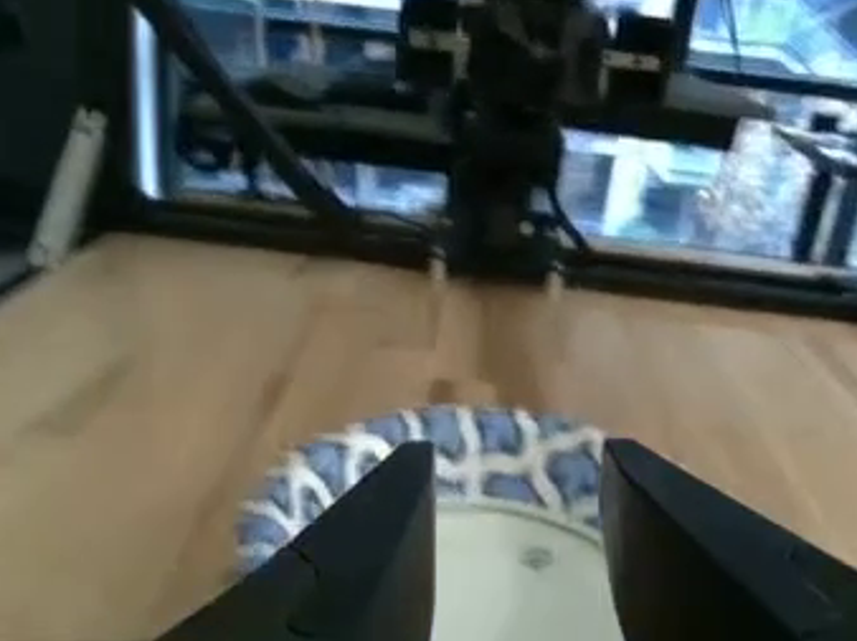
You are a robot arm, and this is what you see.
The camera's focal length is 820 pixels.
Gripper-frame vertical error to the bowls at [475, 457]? 5.0 inches down
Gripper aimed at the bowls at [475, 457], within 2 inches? no
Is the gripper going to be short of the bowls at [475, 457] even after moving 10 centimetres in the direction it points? yes
